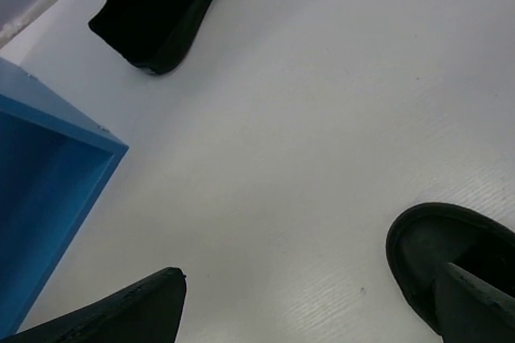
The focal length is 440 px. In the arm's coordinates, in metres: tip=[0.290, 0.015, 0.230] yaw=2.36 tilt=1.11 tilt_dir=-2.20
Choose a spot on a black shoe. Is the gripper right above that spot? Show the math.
Black shoe: at (158, 2)
Spot straight below the gripper: (397, 296)
Error right in the image ≈ -0.194 m
Error up in the image ≈ 0.264 m
Image right, in the arm's axes = (cos(yaw), sin(yaw)) = (cos(2.36), sin(2.36)) = (-0.710, 0.704)
Image up, in the arm's axes = (-sin(yaw), cos(yaw)) = (-0.704, -0.710)
Move = error right * image right + error up * image up = -0.194 * (-0.710, 0.704) + 0.264 * (-0.704, -0.710) = (-0.048, -0.324) m
Target = tip + move = (0.290, 0.015) + (-0.048, -0.324) = (0.242, -0.309) m
Distance to move = sqrt((-0.048)^2 + (-0.324)^2) = 0.328 m
Lined up (within 0.02 m)? 0.328 >= 0.02, so no
